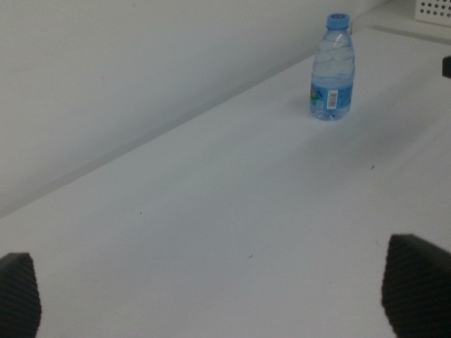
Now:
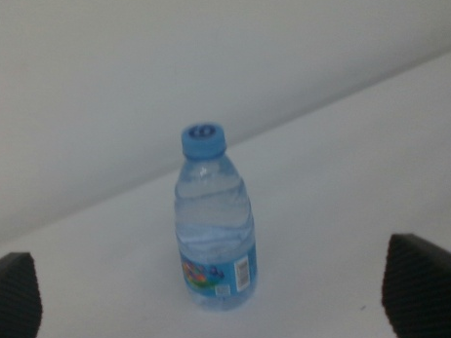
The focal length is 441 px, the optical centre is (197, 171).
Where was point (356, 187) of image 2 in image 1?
[253, 165]
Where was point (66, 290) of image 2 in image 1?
hidden
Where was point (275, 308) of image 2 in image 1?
[192, 261]
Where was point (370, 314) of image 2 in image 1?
[257, 258]
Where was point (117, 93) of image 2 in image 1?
[55, 99]
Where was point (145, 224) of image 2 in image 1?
[89, 207]
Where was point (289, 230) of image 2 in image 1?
[203, 203]
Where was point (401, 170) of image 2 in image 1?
[287, 150]
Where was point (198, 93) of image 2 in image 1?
[125, 93]
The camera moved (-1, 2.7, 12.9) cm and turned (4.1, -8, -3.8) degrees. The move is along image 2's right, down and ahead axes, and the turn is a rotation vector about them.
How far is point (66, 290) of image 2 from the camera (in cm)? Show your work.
In image 1: hidden, so can't triangulate
Estimated depth ~ 44.3 cm
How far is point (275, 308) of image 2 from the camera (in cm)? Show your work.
In image 1: (192, 261)
Lens distortion: small
Without the rotation = (192, 261) rotated by (-4.1, 8, 3.8) degrees = (247, 297)
Shift in x = 247 - 275 = -28 px
Pixels from centre = 247 - 197 = 50 px
Depth = (focal length * move right - pixels from centre * move ahead) / shift = (441 * (-1) - 50 * 12.9) / (-28) = (-441 - 645) / (-28) = -1086 / (-28) = 38.8 cm
